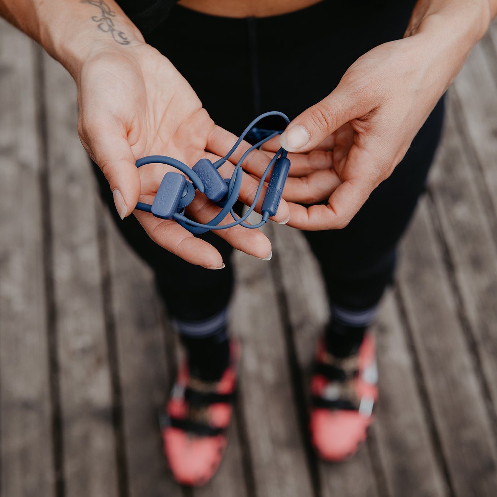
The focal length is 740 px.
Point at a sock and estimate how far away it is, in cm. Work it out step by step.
Position in the image: (206, 346)
Endpoints: (203, 320), (210, 381)
Size in pixels = sqrt((210 - 203)^2 + (381 - 320)^2) = 61 px
Real size: about 8.0 cm
Distance = focal length * real size / size in pixels = 740 * 8.0 / 61 = 97.0 cm
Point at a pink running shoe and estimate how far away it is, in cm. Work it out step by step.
Position in the image: (198, 422)
Endpoints: (182, 483), (231, 341)
Size in pixels = sqrt((231 - 182)^2 + (483 - 341)^2) = 150 px
Real size: about 20.5 cm
Distance = focal length * real size / size in pixels = 740 * 20.5 / 150 = 101.1 cm
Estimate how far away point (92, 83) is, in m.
0.660
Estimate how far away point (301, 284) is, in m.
1.124
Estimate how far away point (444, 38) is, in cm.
67.1
